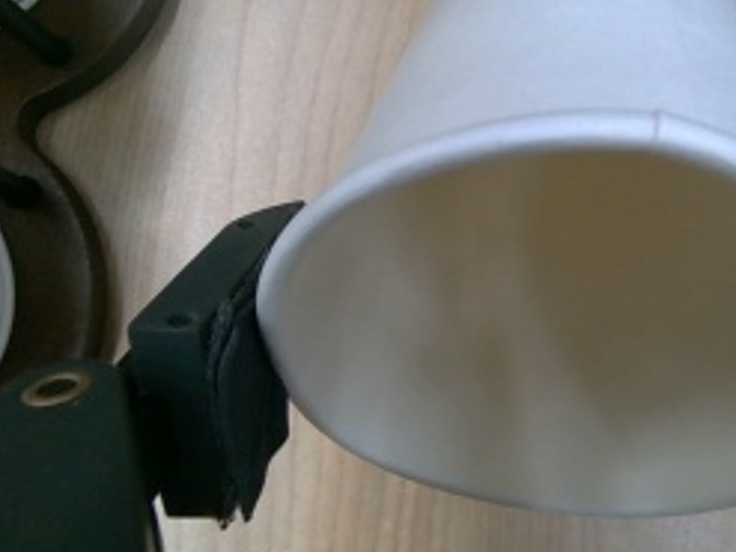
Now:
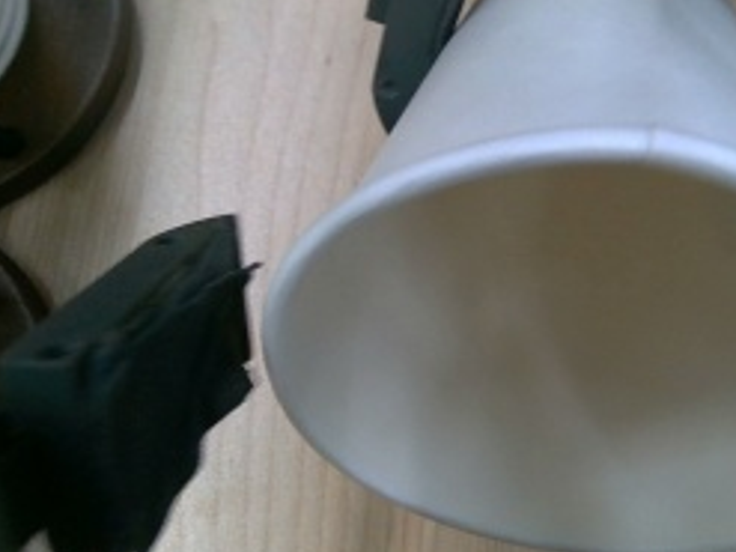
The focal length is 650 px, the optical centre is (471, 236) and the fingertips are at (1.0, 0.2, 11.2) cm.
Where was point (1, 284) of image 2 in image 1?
[48, 186]
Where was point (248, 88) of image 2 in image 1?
[286, 13]
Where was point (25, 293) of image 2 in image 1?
[70, 197]
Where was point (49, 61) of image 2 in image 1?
out of view
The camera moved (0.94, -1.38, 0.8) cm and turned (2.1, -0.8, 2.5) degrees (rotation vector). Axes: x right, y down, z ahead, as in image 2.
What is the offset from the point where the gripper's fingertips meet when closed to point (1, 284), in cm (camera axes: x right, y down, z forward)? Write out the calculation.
Match in image 1: (48, 186)
Lens distortion: small
Without the rotation = (48, 186) rotated by (-2.1, 0.8, -2.5) degrees = (60, 228)
Disparity in x = 60 - 1 = 59 px
Pixels from centre = 60 - 471 = -411 px
Depth = (focal length * move right - pixels from centre * move ahead) / disparity = (650 * 0.94 - (-411) * 0.8) / 59 = (611 - (-328.8)) / 59 = 939.8 / 59 = 15.9 cm
Right of the camera = (x - centre x) * depth / focal length = (1 - 471) * 15.9 / 650 = -11.5 cm
Down from the camera = (y - centre y) * depth / focal length = (284 - 236) * 15.9 / 650 = 1.2 cm
Offset = (right, down, depth) - fingertips = (-11.5, 1.2, 15.9) - (1.0, 0.2, 11.2) = (-12.5, 1.0, 4.7) cm
Would the fingertips close on that exact spot? no
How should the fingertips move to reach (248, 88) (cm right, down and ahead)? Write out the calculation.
Match in image 1: (286, 13)
Lens distortion: small
Without the rotation = (286, 13) rotated by (-2.1, 0.8, -2.5) degrees = (289, 48)
Disparity in x = 289 - 248 = 41 px
Pixels from centre = 289 - 471 = -182 px
Depth = (focal length * move right - pixels from centre * move ahead) / disparity = (650 * 0.94 - (-182) * 0.8) / 41 = (611 - (-145.6)) / 41 = 756.6 / 41 = 18.5 cm
Right of the camera = (x - centre x) * depth / focal length = (248 - 471) * 18.5 / 650 = -6.3 cm
Down from the camera = (y - centre y) * depth / focal length = (88 - 236) * 18.5 / 650 = -4.2 cm
Offset = (right, down, depth) - fingertips = (-6.3, -4.2, 18.5) - (1.0, 0.2, 11.2) = (-7.3, -4.4, 7.3) cm
Would the fingertips close on that exact spot? no
